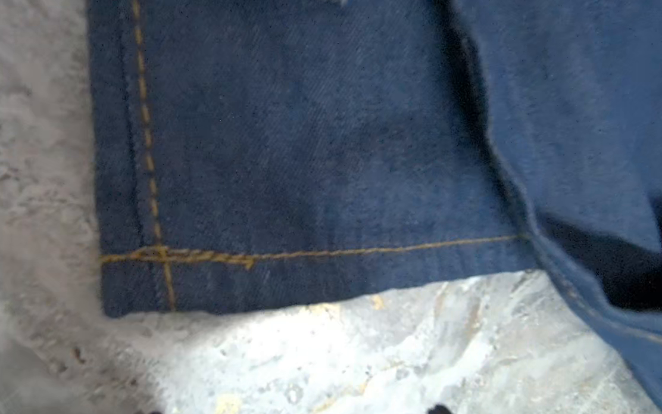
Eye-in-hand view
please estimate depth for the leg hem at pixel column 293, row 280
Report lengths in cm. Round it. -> 10
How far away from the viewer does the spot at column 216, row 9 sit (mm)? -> 78
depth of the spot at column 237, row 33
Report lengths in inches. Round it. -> 3
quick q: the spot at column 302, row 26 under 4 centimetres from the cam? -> no
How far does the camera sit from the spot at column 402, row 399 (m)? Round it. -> 0.14
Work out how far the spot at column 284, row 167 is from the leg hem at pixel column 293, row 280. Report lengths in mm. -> 28
